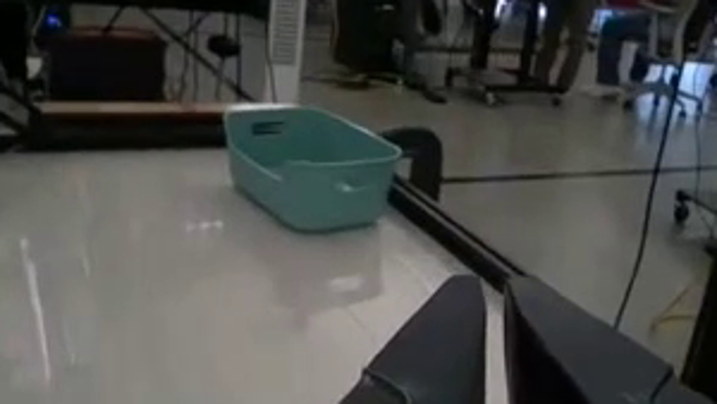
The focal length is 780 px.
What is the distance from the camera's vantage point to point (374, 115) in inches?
153.67

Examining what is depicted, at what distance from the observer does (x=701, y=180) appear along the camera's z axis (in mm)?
3531

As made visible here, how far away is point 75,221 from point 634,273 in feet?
7.317

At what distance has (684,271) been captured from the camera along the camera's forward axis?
8.559 ft

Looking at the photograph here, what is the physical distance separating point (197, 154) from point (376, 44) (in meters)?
3.922

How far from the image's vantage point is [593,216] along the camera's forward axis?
3.047 m

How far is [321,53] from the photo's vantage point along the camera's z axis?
4725mm

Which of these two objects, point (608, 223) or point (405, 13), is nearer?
point (608, 223)

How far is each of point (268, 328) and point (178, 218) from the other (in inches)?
6.81

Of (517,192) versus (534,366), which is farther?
(517,192)

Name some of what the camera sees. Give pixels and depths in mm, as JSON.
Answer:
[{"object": "green tray", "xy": [316, 170], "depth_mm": 580}]

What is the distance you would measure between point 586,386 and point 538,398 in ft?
0.036

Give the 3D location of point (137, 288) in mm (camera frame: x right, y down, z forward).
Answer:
(-136, 53, 495)

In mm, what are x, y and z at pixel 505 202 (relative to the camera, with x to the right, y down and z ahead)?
(593, 0, 3097)

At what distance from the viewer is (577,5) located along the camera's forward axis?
14.144 ft

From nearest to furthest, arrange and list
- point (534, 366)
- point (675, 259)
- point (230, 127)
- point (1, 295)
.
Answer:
point (534, 366)
point (1, 295)
point (230, 127)
point (675, 259)

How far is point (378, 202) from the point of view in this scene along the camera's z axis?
61.7 centimetres

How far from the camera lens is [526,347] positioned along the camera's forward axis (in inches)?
3.36
